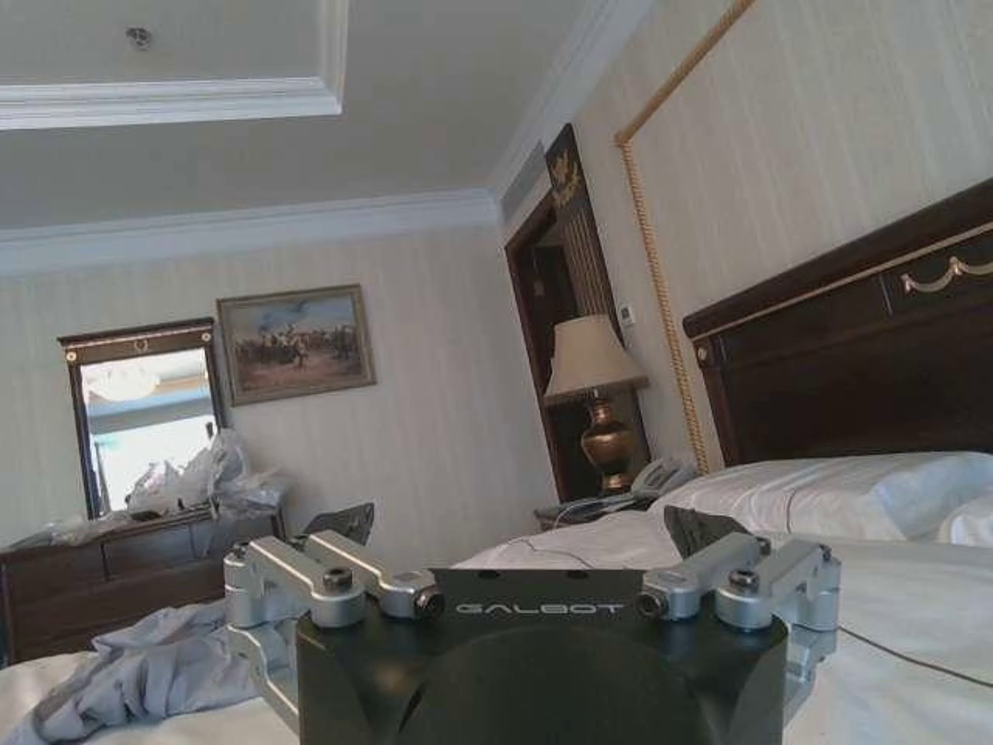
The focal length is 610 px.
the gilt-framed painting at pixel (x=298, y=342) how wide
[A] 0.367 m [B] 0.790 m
[B]

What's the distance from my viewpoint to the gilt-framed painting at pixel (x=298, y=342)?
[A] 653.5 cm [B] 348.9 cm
[B]

